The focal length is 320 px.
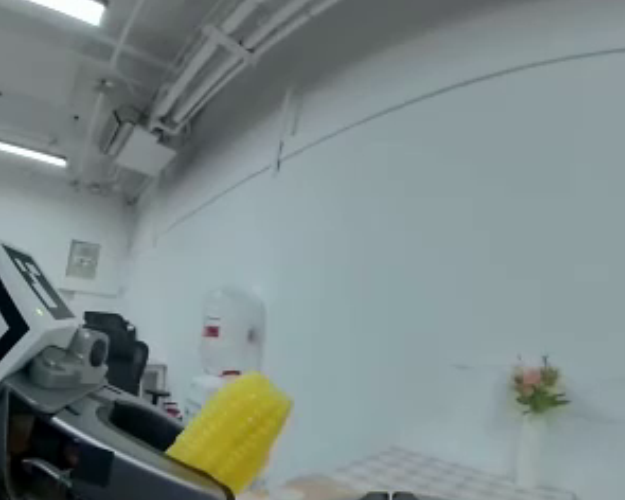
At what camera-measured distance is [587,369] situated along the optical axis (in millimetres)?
550

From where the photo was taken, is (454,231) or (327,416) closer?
(454,231)

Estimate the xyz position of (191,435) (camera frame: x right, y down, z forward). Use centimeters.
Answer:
(-7.6, 10.3, 16.9)

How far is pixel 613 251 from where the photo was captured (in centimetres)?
59.1

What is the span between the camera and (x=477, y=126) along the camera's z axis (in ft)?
3.349

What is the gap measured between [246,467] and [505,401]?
0.810 meters

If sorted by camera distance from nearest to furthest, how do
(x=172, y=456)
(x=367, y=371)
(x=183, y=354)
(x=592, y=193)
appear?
(x=172, y=456) < (x=592, y=193) < (x=367, y=371) < (x=183, y=354)

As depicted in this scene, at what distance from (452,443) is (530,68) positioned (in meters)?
1.302

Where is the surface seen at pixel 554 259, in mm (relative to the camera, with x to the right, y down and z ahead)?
(638, -5, 706)

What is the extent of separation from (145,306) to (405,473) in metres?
3.613

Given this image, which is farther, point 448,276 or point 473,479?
point 448,276

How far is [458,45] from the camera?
1.219m

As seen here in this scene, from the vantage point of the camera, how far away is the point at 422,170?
44.86 inches

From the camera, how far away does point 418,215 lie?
109.5cm

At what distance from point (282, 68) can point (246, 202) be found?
1.114 meters

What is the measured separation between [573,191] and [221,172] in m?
2.434

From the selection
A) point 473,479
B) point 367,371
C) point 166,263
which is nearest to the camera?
point 473,479

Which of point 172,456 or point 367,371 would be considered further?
point 367,371

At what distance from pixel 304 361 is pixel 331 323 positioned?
0.229 metres

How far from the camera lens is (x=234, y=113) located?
288.4 cm

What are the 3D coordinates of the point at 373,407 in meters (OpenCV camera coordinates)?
(0.196, 0.544, 1.001)

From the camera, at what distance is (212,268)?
7.488 ft

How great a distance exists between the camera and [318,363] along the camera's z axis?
1.264 meters
